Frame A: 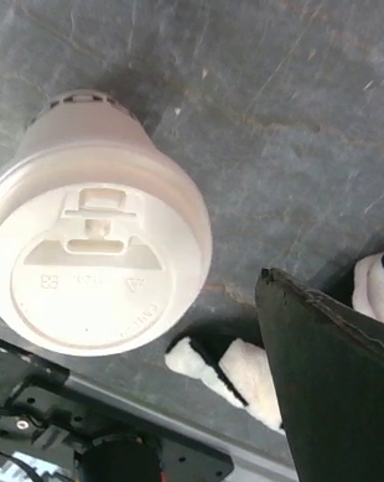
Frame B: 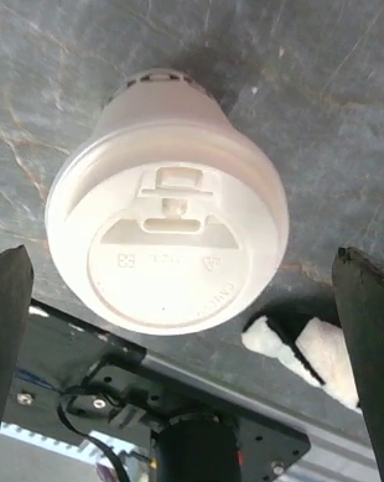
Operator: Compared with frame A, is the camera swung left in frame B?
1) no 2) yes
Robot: 2
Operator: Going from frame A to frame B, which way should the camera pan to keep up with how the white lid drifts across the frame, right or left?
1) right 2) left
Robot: 1
